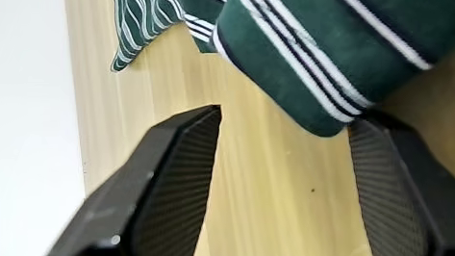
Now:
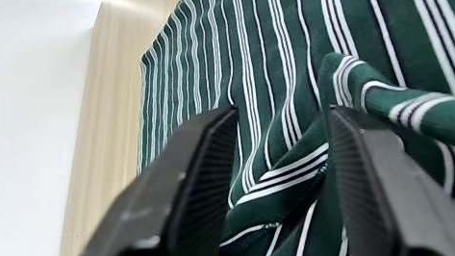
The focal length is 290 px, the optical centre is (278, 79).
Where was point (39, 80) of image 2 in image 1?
out of view
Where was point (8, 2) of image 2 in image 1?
out of view
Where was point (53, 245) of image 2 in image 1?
[52, 54]
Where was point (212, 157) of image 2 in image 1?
on the gripper
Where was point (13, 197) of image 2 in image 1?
[1, 10]
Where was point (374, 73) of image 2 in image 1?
moved
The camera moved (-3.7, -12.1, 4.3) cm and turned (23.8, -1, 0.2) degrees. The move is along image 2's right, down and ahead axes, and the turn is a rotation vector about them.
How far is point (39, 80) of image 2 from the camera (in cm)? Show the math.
Same point in image 1: out of view, so can't triangulate
Depth ≈ 69.4 cm
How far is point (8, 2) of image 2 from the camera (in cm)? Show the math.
Same point in image 1: out of view, so can't triangulate
Depth ≈ 70.9 cm
